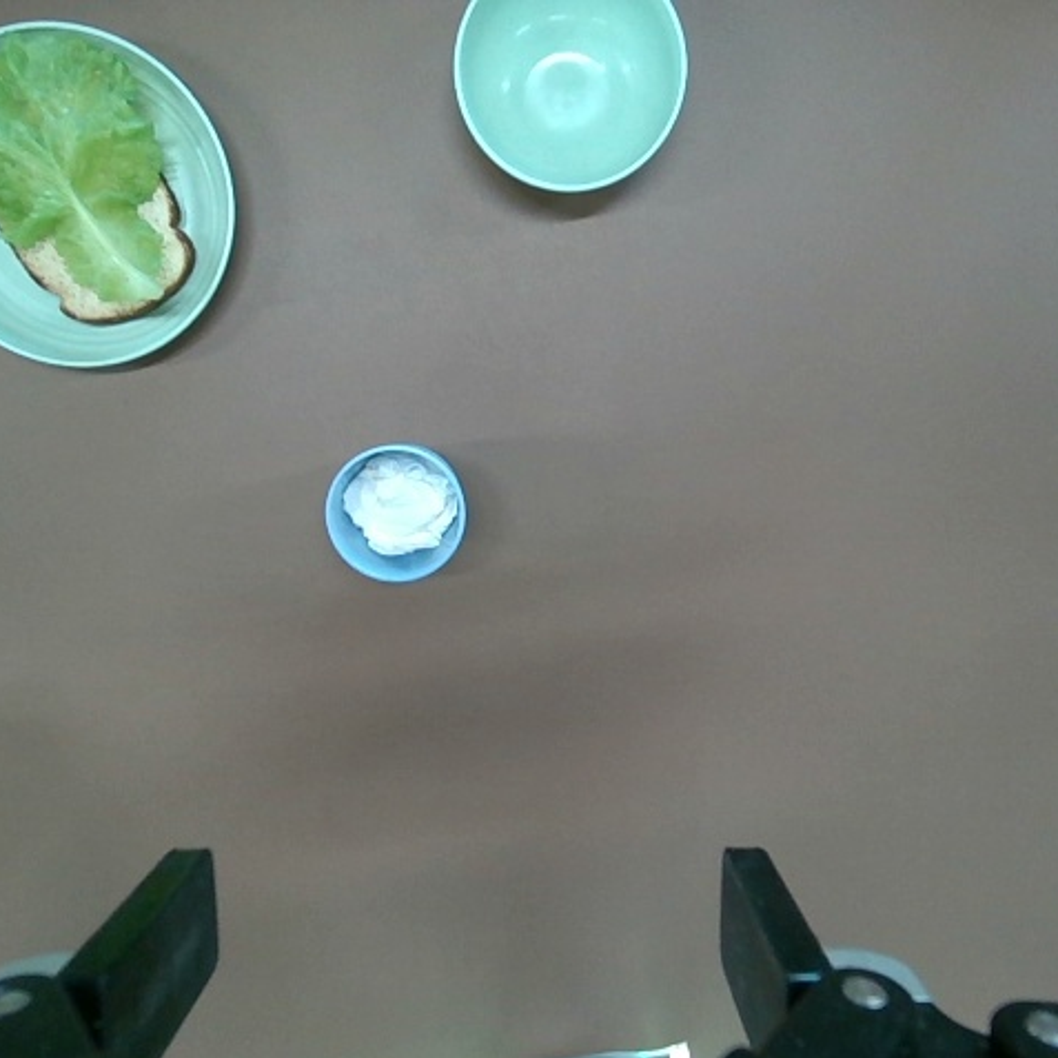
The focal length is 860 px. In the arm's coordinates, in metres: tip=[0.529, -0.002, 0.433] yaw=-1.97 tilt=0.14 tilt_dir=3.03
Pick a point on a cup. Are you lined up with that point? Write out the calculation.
Cup: at (395, 511)
Spot straight below the gripper: (485, 495)
Gap right in the image: about -0.055 m
Gap up in the image: about 0.002 m
Image right, in the arm's axes = (cos(yaw), sin(yaw)) = (cos(-1.97), sin(-1.97)) = (-0.389, -0.921)
Image up, in the arm's axes = (-sin(yaw), cos(yaw)) = (0.921, -0.389)
Move = gap right * image right + gap up * image up = -0.055 * (-0.389, -0.921) + 0.002 * (0.921, -0.389) = (0.023, 0.050) m
New position = tip + move = (0.529, -0.002) + (0.023, 0.050) = (0.552, 0.048) m
Distance to move = sqrt(0.023^2 + 0.050^2) = 0.055 m
Lined up (within 0.02 m)? 0.055 >= 0.02, so no
